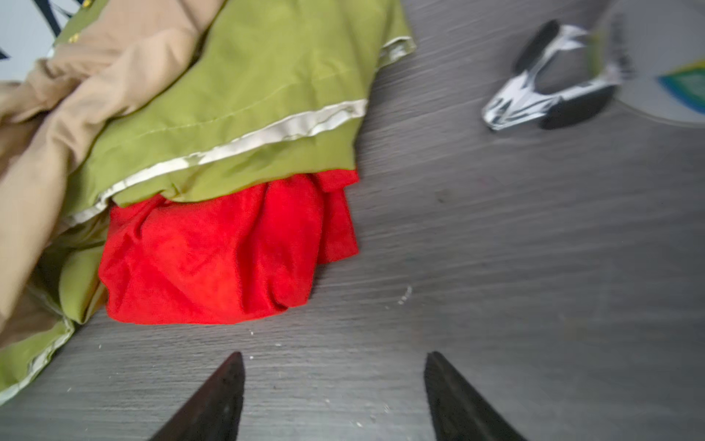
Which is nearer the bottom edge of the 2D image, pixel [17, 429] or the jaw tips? pixel [17, 429]
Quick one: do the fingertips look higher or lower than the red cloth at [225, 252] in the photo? lower
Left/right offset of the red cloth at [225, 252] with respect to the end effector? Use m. left: 0.066 m
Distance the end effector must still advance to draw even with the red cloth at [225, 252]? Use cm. approximately 6.3 cm
